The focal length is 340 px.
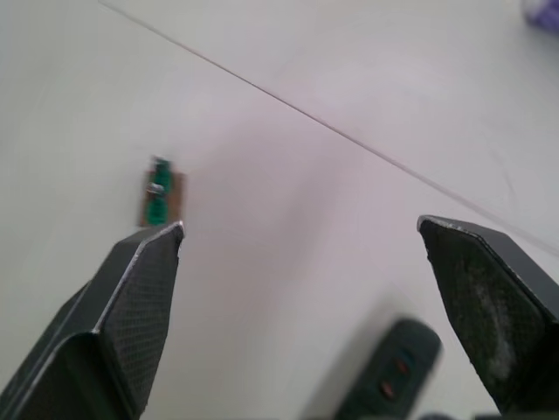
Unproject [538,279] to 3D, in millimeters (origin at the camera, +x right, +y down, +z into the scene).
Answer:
(48, 14, 63)

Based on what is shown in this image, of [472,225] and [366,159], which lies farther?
[366,159]

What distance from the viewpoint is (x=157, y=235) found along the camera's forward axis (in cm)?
8.2

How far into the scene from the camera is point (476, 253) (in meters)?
0.073

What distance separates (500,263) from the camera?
6.6cm

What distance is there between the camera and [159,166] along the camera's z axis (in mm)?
199

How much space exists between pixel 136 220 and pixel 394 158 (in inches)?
7.31

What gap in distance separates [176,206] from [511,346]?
16.8cm

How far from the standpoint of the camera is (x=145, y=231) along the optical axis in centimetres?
8.7

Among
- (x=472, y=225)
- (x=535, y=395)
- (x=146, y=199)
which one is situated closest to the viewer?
(x=535, y=395)

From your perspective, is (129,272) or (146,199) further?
(146,199)

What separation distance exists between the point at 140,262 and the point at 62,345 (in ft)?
0.067

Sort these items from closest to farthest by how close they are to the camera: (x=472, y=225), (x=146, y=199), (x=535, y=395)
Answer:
1. (x=535, y=395)
2. (x=472, y=225)
3. (x=146, y=199)

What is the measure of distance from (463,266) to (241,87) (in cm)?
22.8

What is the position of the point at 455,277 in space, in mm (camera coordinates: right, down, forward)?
(43, 17, 82)

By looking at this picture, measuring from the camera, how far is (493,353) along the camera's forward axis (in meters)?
0.068

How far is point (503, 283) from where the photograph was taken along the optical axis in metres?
0.065

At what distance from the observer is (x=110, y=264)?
0.068 meters

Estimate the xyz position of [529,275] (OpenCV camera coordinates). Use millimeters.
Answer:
(47, 13, 64)

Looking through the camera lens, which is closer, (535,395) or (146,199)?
(535,395)

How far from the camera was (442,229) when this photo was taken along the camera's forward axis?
8.8 cm
